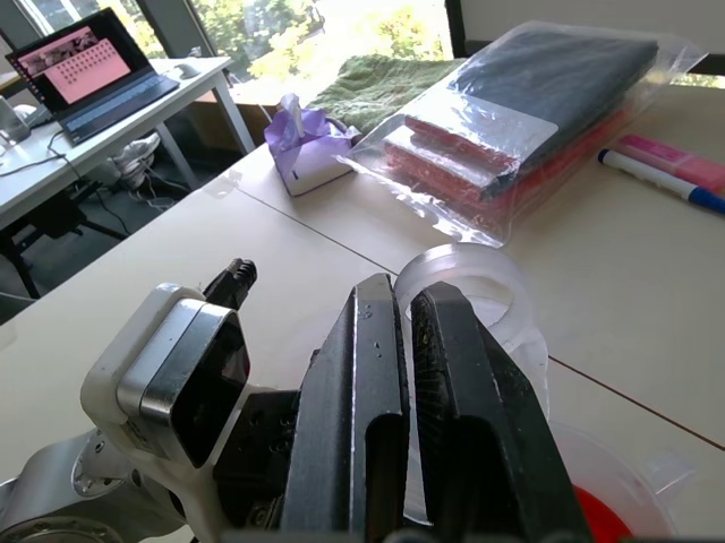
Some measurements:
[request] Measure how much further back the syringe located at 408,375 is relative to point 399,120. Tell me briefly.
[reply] I can't spot any syringe.
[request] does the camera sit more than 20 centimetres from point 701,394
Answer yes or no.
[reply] yes
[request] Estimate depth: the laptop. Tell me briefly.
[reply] In camera coordinates, the laptop has a depth of 136.9 centimetres.
